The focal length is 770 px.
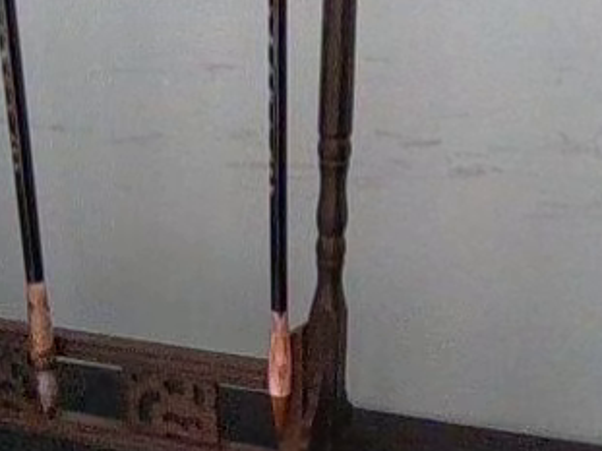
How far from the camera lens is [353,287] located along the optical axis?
0.489m

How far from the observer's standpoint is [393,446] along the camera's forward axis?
0.457m

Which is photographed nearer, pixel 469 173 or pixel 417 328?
pixel 469 173

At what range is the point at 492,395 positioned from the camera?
0.475 m

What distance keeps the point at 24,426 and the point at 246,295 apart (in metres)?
0.176

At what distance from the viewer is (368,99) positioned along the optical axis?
1.487 feet

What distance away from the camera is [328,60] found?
0.287m

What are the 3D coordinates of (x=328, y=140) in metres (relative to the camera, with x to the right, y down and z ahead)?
(0.011, -0.032, 0.295)

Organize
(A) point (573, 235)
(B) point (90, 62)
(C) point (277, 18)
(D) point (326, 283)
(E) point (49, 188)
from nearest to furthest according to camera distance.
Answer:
(C) point (277, 18), (D) point (326, 283), (A) point (573, 235), (B) point (90, 62), (E) point (49, 188)

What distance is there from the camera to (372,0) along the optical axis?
1.433 feet

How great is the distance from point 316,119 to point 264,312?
5.42 inches

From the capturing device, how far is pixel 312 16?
451 millimetres

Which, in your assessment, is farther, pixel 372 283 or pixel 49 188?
pixel 49 188

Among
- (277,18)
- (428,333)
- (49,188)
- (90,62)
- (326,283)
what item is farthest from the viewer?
(49,188)

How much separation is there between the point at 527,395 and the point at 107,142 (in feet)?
1.053

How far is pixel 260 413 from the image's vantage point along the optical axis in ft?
1.653

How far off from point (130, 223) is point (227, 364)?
223 millimetres

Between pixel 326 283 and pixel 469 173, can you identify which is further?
pixel 469 173

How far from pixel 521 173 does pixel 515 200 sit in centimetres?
1.6

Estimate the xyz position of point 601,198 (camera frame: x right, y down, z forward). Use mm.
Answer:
(170, -16, 421)

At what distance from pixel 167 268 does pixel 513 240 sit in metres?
0.237

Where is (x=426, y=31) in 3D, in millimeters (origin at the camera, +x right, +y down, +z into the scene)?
(71, -108, 431)

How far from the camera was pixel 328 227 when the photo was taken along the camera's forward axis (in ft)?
0.996
